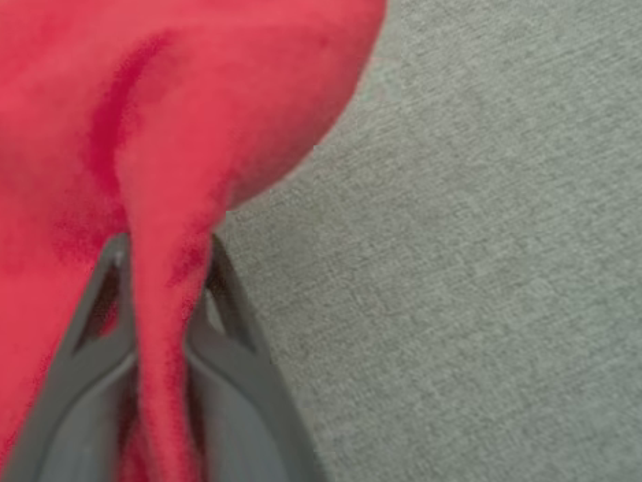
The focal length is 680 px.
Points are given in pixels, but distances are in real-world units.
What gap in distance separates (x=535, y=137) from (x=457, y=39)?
39 millimetres

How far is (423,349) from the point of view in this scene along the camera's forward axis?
0.506 ft

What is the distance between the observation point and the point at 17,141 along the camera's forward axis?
0.390 feet

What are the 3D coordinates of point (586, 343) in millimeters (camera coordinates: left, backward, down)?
(-51, -154, 20)

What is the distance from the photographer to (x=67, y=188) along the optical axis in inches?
4.66

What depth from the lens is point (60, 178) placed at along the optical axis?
11.8cm

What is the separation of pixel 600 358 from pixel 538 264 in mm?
22

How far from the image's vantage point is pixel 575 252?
6.46 inches

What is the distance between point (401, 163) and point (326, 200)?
2.1 centimetres

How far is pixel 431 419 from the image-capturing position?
5.78 inches

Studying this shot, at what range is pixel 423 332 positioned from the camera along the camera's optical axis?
15.6 centimetres

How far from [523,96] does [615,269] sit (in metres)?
0.051

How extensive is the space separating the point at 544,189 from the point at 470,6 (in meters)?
0.066

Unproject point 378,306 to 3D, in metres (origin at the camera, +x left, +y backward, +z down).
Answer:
(-0.012, -0.160, 0.014)

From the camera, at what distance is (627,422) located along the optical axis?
14.6 centimetres

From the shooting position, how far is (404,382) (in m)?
0.150

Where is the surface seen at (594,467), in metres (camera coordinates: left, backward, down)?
(-0.048, -0.142, 0.041)
